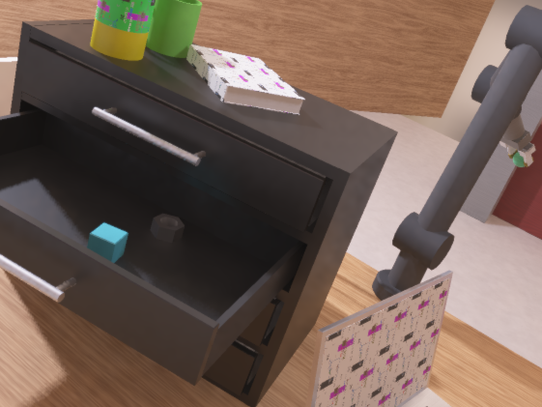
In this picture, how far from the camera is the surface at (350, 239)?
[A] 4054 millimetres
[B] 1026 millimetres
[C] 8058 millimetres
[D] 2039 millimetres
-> B
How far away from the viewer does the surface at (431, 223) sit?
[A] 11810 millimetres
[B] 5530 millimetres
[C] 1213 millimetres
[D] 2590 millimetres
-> C
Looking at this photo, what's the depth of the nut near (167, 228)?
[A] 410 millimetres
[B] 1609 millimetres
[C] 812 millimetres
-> C
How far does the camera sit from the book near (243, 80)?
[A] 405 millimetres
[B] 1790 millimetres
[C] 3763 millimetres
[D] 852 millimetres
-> D
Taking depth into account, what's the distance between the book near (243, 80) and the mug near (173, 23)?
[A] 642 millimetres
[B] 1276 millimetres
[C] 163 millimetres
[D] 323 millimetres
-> C
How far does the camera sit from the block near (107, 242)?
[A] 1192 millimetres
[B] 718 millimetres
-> B
